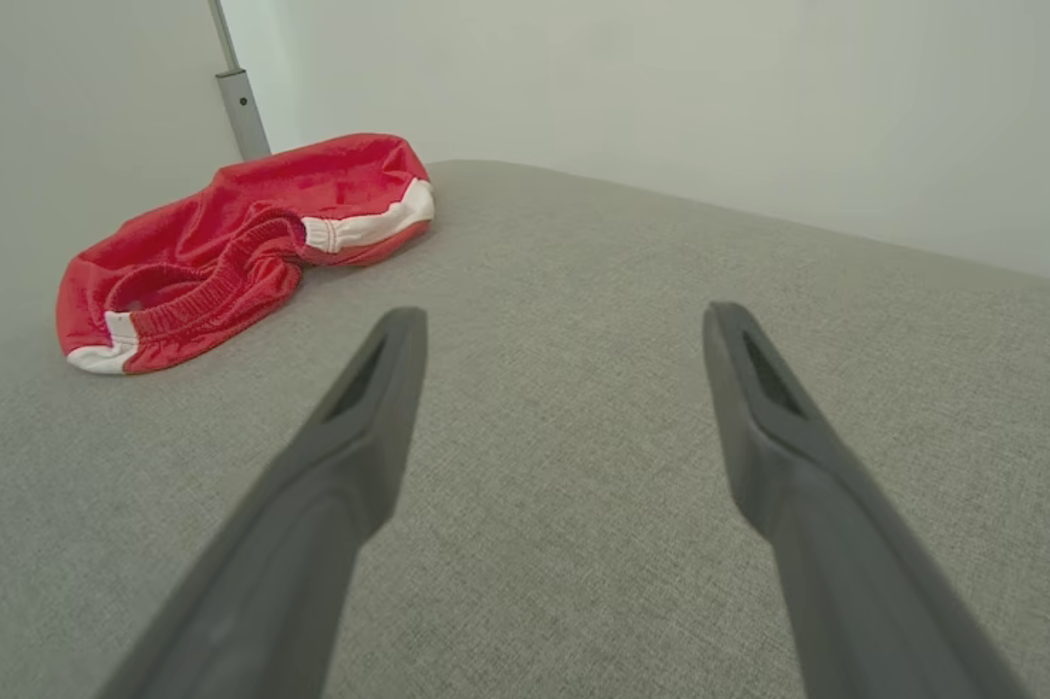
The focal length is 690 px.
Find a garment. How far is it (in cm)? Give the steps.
Position in the image: (233, 246)
Endpoints: (59, 341), (416, 155)
Apparent span = sqrt((416 - 59)^2 + (341 - 155)^2) = 403 px
True span: about 25.3 cm
Distance = focal length * true span / apparent span = 690 * 25.3 / 403 = 43.3 cm
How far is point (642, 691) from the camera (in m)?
0.19
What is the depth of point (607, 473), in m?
0.26
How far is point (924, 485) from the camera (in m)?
0.24
